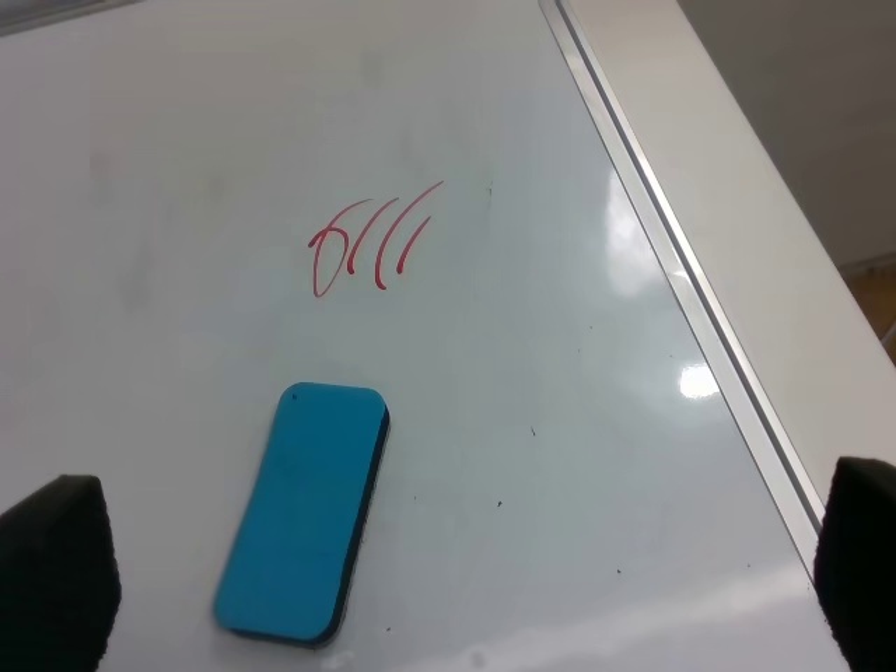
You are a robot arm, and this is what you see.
To move the eraser to the centre of the picture, should it be slid left or right?
right

With the picture turned half a revolution, where would the gripper lie relative to the notes, left or right?
left

Which direction in the camera image, left or right, would you advise sending the gripper so it ends up nearer the eraser?
left

